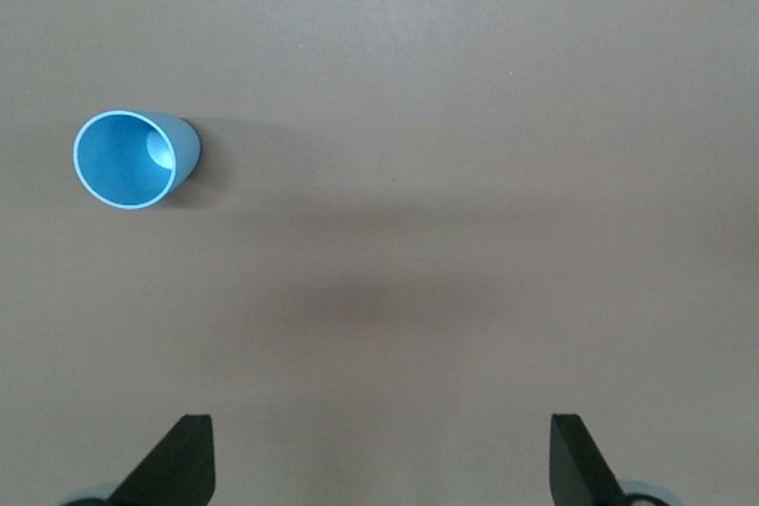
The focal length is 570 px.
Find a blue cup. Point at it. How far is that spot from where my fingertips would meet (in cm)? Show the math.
Where the fingertips would meet: pixel (384, 426), depth: about 16.4 cm
Blue cup: pixel (136, 155), depth: about 52.3 cm
Forward = object depth - fingertip depth = 52.3 - 16.4 = 35.9 cm
Right of the fingertips: about -25.1 cm
Down from the fingertips: about -11.2 cm
Distance = sqrt(forward^2 + right^2 + down^2) = sqrt(35.9^2 + (-25.1)^2 + (-11.2)^2) = 45.2 cm
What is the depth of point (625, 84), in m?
0.561
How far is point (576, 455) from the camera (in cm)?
12.5
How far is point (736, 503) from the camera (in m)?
0.706
